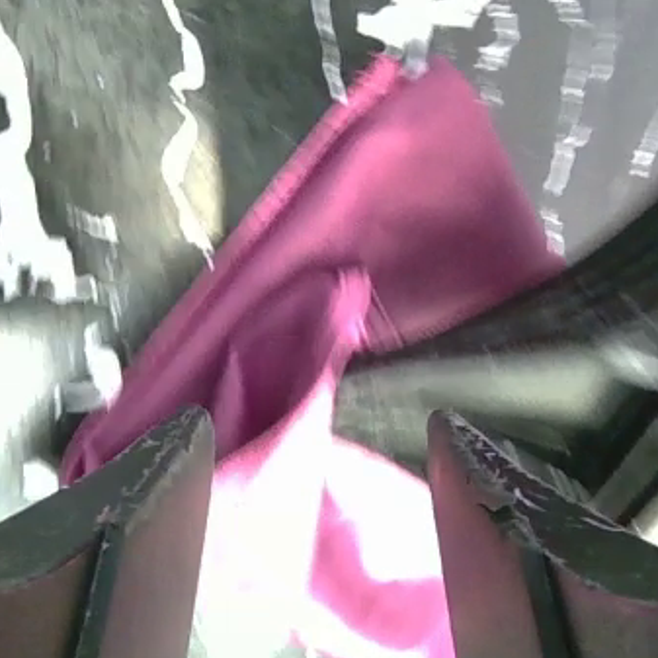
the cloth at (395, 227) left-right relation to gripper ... Right.
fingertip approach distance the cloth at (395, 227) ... 6.5 cm.
